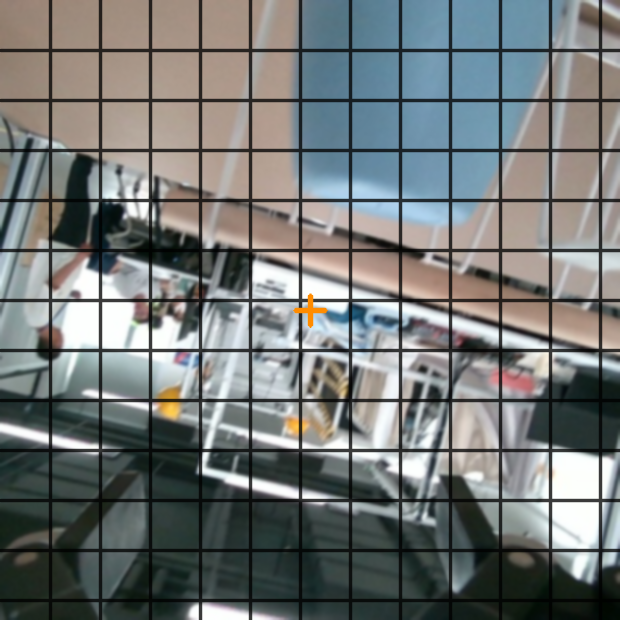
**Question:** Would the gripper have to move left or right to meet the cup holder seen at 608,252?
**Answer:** Right

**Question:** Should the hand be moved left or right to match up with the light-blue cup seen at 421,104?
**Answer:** Right

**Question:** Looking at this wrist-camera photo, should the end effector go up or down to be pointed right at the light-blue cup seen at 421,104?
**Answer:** Up

